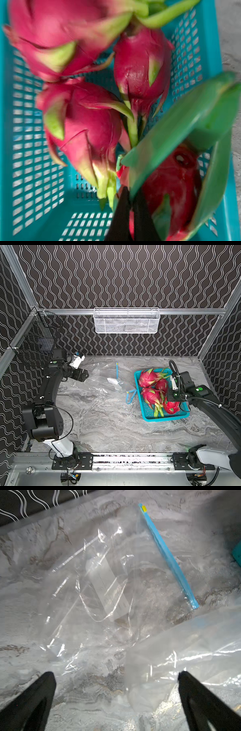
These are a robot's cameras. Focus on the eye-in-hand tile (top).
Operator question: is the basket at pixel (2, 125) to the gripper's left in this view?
yes

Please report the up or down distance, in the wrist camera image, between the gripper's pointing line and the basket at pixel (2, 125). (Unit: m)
up by 0.010

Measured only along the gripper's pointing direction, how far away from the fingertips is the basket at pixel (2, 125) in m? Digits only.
0.075

